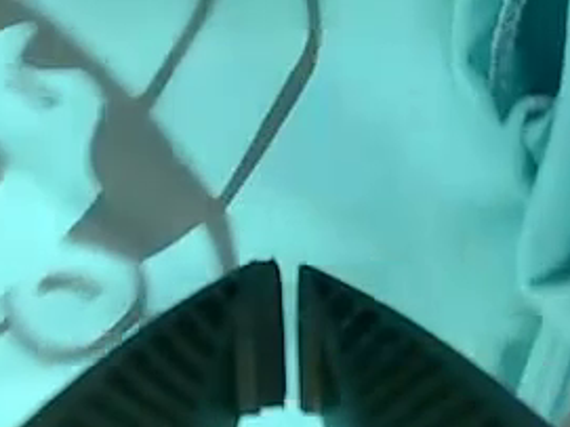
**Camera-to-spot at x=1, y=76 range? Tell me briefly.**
The depth is 16.2 cm.

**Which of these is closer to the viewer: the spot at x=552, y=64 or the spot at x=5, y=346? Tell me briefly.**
The spot at x=552, y=64, it seems.

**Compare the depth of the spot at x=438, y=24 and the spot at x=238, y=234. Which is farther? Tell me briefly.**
Looks like the spot at x=238, y=234.

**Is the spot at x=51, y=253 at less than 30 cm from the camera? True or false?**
True

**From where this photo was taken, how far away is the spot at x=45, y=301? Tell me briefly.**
Roughly 18.5 cm.

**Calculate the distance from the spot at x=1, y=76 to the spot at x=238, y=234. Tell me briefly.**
4.9 cm

